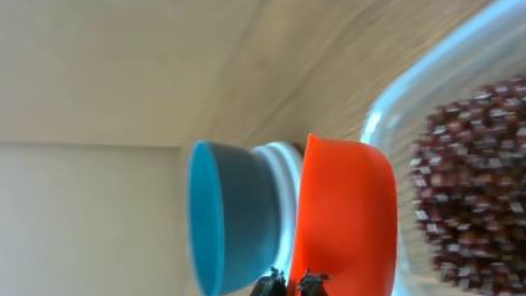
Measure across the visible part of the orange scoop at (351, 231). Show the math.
True size: about 3.0 cm
Opposite edges: (298, 225), (395, 237)
Size in pixels = sqrt((395 - 298)^2 + (237 - 225)^2) = 98 px
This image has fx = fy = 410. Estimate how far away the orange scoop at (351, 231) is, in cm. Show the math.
Distance from the camera = focal length * true size / size in pixels = 410 * 3.0 / 98 = 12.6 cm
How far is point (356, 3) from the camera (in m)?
0.350
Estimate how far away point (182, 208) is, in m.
1.165
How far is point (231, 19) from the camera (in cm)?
59.6
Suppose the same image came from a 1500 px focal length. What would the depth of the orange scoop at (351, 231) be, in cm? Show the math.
Distance from the camera = focal length * true size / size in pixels = 1500 * 3.0 / 98 = 45.9 cm
